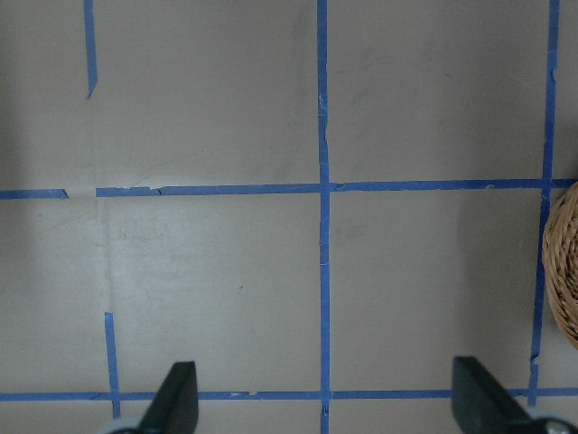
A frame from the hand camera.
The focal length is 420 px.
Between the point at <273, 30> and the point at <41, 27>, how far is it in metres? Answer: 0.244 meters
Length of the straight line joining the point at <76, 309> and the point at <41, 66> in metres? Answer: Roughly 0.268 meters in a straight line.
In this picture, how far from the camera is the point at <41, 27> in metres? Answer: Around 0.439 meters.
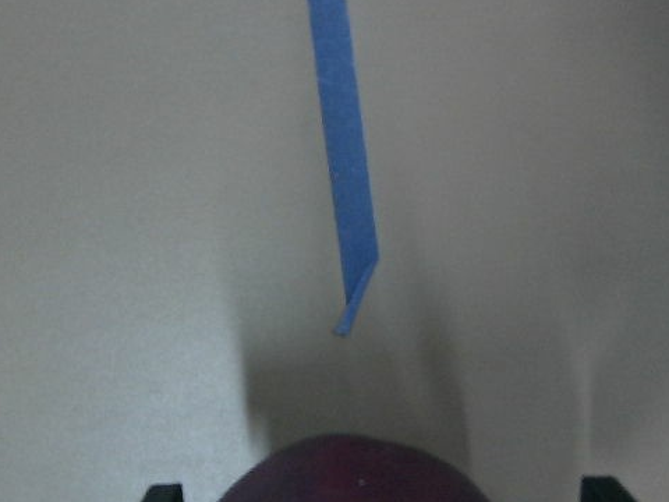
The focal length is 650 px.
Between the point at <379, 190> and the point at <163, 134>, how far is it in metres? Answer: 0.059 meters
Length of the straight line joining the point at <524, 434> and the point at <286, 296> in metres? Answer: Roughly 0.071 meters in a straight line.
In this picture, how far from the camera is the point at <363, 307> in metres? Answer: Around 0.169 meters.
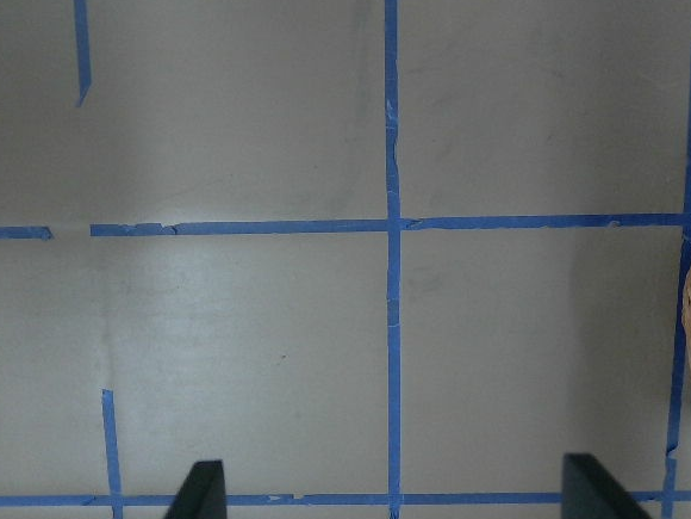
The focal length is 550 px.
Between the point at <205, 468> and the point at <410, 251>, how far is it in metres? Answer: 0.333 meters
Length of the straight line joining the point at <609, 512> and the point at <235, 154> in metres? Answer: Roughly 0.387 meters in a straight line.
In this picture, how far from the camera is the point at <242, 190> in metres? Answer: Around 0.451 meters.
